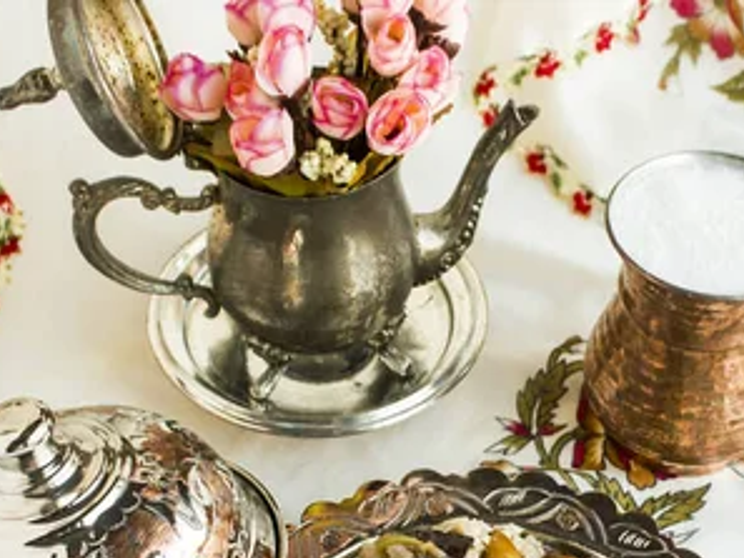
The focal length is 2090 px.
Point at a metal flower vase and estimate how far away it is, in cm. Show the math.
Location: (309, 258)
Edges: (103, 273), (474, 233)
Size in pixels = sqrt((474 - 103)**2 + (273 - 233)**2) = 373 px
Physical size ~ 15.7 cm
Depth = focal length * physical size / size in pixels = 2090 * 15.7 / 373 = 88.0 cm
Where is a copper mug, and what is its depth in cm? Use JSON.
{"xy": [710, 344], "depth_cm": 85.8}
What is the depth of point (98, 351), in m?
0.962
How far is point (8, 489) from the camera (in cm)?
75.0
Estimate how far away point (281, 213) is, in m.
0.846
